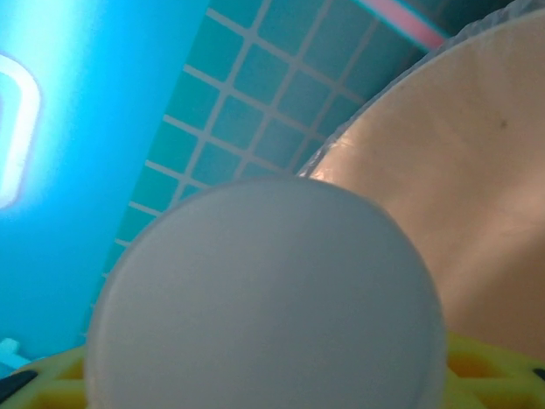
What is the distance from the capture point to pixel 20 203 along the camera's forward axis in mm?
259

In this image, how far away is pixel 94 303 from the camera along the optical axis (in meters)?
0.308

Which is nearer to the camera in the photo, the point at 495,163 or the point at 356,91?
the point at 495,163

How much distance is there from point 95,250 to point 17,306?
0.311 feet

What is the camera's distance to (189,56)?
0.744 ft

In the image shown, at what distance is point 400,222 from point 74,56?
0.796ft

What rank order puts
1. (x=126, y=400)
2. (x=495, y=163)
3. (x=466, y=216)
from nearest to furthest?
(x=126, y=400) → (x=495, y=163) → (x=466, y=216)

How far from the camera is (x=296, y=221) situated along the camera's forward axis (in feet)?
0.214

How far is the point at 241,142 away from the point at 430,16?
15.7 cm

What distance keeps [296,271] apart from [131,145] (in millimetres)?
222

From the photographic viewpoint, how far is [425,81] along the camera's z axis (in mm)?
166

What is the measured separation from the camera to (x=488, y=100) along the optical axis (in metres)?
0.166

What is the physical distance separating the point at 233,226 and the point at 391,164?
17.5cm

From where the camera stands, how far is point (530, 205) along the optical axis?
0.725 ft

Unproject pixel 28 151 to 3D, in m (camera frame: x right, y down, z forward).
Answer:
(-0.173, -0.037, 0.243)

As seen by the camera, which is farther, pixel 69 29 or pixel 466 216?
pixel 466 216

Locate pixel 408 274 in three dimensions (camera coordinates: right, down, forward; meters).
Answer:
(0.025, 0.013, 0.062)

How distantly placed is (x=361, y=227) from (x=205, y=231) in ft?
0.097

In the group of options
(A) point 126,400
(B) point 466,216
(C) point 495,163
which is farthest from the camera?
(B) point 466,216

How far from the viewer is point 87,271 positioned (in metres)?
0.292

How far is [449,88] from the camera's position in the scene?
166 millimetres

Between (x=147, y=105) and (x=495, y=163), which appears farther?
(x=147, y=105)

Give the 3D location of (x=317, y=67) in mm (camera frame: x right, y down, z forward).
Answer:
(31, -95, 239)
